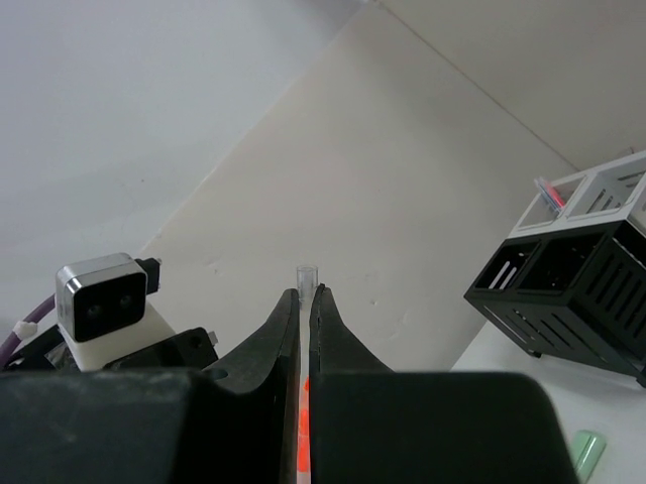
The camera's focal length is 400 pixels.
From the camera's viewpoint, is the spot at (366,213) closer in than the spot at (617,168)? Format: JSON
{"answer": false}
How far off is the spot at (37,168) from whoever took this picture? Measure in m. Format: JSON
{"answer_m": 0.694}
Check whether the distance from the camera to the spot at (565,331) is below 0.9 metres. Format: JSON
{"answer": true}
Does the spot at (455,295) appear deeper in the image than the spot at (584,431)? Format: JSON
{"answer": true}
